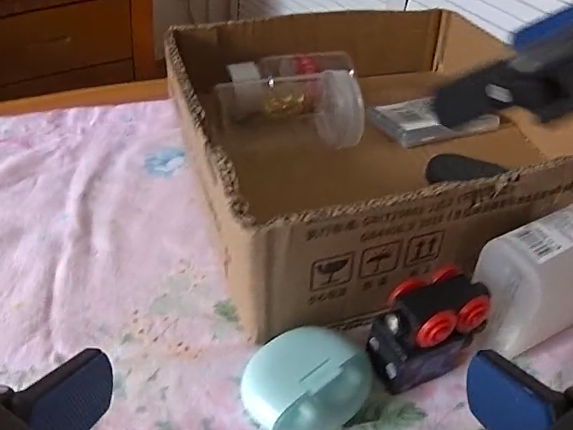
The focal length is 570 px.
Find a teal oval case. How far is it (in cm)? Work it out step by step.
Position in the image: (304, 383)
Edge pixels: (243, 406), (369, 361)
Span in pixels = √((369 − 243)² + (406 − 361)²) = 134 px
Real span ≈ 5.8 cm
Distance from the camera = focal length × real span ÷ span in pixels = 570 × 5.8 ÷ 134 = 24.7 cm
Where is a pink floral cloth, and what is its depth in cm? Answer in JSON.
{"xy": [53, 243], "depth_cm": 31.5}
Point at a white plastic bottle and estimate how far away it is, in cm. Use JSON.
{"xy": [555, 273], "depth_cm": 23.7}
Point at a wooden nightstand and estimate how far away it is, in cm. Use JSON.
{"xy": [41, 30], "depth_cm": 100.0}
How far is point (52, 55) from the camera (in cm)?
104.4
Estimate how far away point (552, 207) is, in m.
0.280
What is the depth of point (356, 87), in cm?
35.1
